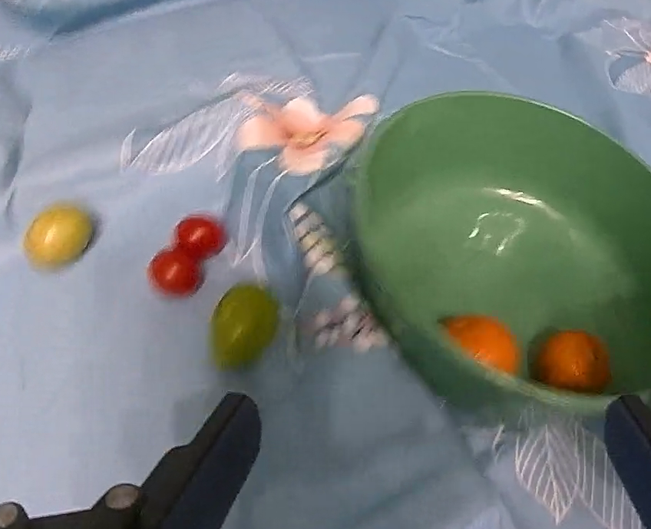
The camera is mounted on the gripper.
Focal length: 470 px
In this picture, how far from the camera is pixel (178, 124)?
roughly 29.7 cm
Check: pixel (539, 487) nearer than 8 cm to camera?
no
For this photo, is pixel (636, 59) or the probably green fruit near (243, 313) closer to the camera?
the probably green fruit near (243, 313)
